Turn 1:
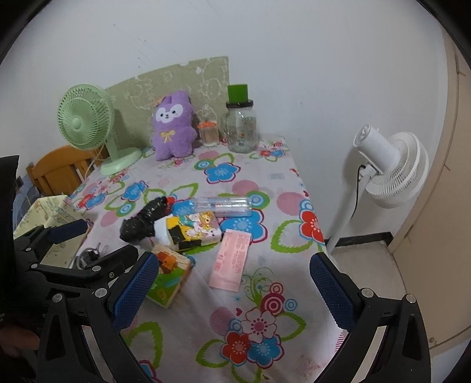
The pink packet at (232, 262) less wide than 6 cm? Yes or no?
Yes
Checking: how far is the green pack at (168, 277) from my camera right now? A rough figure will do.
Approx. 20 cm
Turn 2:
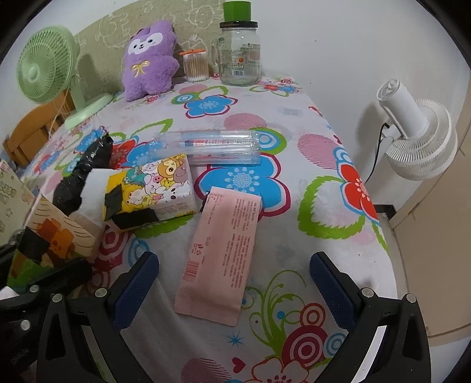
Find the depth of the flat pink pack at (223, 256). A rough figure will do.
Approx. 11 cm
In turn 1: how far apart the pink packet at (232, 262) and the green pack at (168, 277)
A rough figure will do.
Approx. 9 cm
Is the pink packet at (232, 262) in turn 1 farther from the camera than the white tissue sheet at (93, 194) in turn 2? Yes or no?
Yes
